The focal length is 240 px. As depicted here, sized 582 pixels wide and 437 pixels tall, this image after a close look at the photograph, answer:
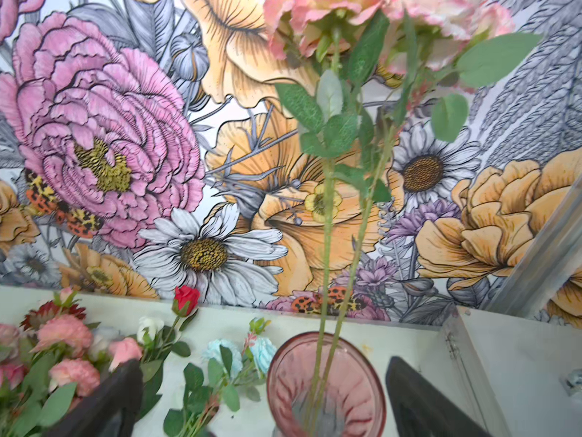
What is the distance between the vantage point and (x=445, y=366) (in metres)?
0.371

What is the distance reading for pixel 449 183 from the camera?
397mm

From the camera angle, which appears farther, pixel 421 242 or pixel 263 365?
pixel 421 242

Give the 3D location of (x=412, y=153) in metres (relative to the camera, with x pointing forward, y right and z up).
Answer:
(0.377, 0.171, 0.085)

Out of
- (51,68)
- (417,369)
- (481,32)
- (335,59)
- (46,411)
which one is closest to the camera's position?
(335,59)

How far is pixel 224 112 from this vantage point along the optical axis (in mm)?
351

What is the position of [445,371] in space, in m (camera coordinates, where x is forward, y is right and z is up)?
(0.369, 0.217, -0.204)

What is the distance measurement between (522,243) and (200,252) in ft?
1.850

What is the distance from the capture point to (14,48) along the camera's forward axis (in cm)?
30.9

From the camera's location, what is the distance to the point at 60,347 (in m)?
0.340

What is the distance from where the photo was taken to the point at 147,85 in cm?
33.3

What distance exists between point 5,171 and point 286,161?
20.81 inches

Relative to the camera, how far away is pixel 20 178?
408mm

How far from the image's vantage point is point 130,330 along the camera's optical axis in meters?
0.474

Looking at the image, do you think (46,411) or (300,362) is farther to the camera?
(46,411)

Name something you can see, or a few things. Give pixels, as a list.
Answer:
- stems [326,246]

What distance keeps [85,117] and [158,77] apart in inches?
5.70

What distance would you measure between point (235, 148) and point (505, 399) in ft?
1.394
